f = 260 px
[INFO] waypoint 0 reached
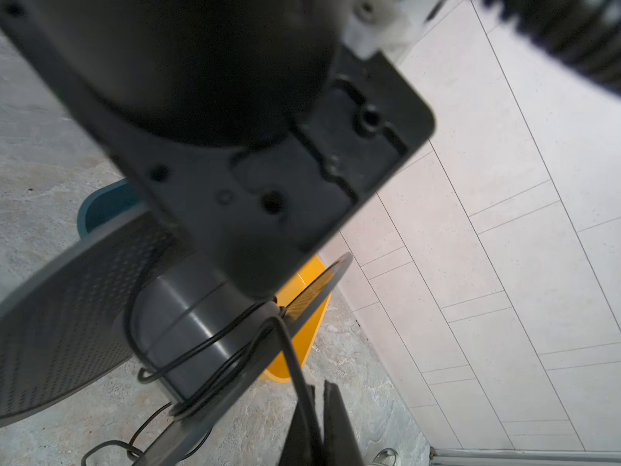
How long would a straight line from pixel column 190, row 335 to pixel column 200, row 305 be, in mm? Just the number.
15
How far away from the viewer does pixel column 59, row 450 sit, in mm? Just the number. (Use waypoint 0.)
233
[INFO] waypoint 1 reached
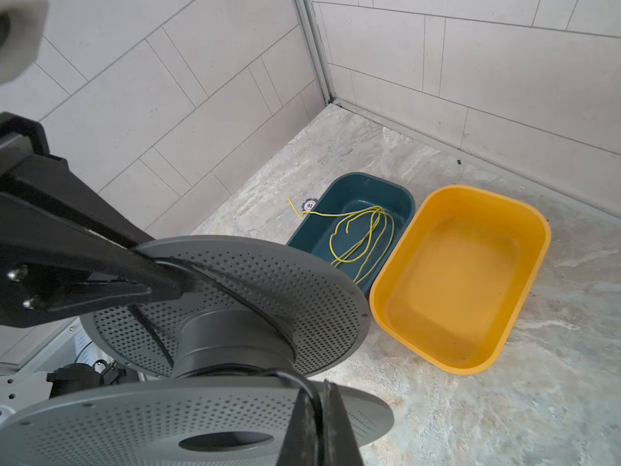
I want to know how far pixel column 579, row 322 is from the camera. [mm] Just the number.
316
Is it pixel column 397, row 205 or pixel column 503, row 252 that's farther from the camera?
pixel column 397, row 205
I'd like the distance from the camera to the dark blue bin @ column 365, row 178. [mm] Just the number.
480
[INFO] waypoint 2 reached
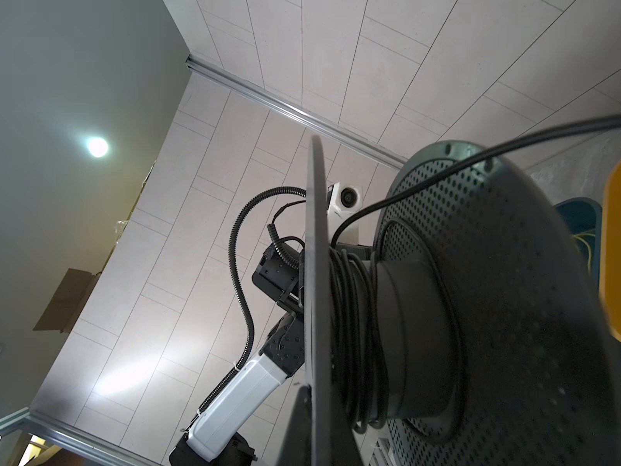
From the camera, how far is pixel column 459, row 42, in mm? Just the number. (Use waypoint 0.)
434
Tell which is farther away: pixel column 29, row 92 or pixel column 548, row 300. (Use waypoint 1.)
pixel column 29, row 92
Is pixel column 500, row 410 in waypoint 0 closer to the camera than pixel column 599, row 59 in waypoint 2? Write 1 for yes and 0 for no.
0
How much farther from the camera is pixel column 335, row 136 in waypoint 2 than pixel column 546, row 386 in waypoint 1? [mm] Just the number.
532
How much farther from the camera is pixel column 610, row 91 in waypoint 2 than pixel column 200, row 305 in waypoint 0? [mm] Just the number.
268
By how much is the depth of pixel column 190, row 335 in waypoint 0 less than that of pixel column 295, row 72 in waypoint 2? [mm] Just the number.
564
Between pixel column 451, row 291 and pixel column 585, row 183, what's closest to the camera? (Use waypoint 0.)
pixel column 585, row 183
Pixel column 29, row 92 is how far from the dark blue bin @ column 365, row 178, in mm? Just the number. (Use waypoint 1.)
568
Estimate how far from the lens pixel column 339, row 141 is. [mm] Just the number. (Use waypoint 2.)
837
